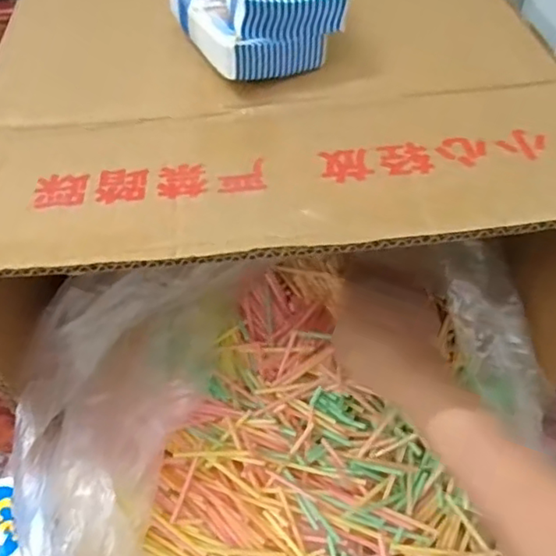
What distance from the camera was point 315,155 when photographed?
35.4cm

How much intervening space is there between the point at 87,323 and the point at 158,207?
0.133 meters

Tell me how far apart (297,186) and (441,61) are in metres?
0.158

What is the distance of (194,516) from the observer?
43.3 cm

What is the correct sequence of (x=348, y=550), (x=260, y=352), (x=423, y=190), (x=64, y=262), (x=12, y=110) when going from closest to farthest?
(x=64, y=262) < (x=423, y=190) < (x=12, y=110) < (x=348, y=550) < (x=260, y=352)

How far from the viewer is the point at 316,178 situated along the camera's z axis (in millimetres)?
341

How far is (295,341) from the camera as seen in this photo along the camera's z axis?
0.481m

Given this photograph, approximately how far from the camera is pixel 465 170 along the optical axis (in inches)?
13.32

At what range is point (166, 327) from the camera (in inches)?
17.29

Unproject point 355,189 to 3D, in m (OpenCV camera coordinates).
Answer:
(0.042, -0.048, 0.333)

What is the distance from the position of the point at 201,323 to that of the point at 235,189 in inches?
6.11

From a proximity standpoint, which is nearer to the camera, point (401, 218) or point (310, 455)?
point (401, 218)

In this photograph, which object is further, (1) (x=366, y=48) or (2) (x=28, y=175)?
(1) (x=366, y=48)

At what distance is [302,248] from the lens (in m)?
0.305

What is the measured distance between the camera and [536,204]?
12.34 inches

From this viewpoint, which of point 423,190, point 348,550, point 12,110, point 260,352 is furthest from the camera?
point 260,352

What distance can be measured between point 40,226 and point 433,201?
0.675 feet

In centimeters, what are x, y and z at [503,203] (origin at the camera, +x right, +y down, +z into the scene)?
(11.5, -3.8, 31.7)

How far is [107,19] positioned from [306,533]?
0.419 m

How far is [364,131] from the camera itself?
36.7 centimetres

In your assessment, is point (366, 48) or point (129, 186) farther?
point (366, 48)

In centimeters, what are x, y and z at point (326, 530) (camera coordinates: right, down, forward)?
(3.4, 18.1, 43.7)

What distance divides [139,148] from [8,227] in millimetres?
93
